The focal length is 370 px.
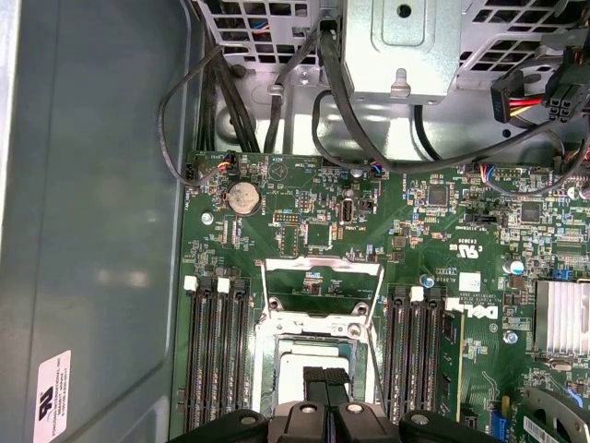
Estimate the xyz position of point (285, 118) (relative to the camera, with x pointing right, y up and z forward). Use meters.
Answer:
(-0.007, 0.075, 0.253)

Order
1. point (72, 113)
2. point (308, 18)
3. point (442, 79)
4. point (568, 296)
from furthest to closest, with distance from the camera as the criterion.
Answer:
point (568, 296) → point (308, 18) → point (442, 79) → point (72, 113)

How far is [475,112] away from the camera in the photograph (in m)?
0.245

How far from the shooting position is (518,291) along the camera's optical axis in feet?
0.742

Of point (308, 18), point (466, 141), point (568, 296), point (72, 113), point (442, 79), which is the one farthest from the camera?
point (466, 141)

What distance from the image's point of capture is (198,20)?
9.45 inches

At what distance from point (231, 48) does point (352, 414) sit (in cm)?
21.5

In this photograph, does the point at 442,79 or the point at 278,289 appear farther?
the point at 278,289

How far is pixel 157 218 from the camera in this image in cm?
20.7

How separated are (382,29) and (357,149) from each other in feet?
0.326

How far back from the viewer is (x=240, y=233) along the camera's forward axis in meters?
0.236

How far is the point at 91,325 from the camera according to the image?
0.148 meters

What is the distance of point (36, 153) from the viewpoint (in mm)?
112

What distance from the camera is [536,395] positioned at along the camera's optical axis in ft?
0.633

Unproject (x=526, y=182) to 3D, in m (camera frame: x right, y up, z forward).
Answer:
(0.146, 0.028, 0.228)

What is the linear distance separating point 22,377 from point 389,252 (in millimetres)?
190

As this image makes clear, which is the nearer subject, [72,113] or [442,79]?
[72,113]

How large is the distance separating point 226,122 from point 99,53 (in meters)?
0.116

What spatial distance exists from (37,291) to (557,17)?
254 mm

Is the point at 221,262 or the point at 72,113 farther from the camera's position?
the point at 221,262

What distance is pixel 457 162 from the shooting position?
0.728 ft

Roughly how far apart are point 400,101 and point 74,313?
15.9cm

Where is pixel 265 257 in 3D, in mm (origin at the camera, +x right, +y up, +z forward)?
(-19, -20, 233)
